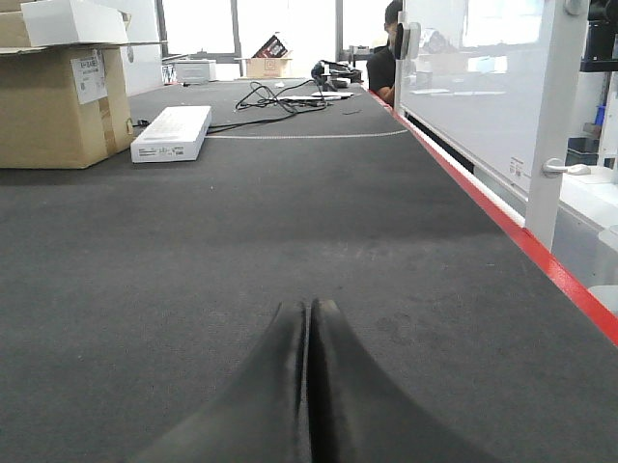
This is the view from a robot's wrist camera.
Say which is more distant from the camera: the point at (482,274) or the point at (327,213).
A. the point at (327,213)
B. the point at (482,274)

A

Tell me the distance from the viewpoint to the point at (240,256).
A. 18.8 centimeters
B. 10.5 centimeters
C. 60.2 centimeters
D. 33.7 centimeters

C

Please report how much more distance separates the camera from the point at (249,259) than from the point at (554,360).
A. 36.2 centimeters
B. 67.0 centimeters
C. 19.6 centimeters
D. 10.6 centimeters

C

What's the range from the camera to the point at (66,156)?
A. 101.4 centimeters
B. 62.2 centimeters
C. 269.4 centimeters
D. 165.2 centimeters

A

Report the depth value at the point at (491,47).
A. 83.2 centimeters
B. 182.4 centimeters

A

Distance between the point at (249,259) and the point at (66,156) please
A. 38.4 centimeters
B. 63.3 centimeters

B

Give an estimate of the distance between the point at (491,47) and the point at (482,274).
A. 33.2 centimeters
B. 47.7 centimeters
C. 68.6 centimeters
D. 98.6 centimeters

B

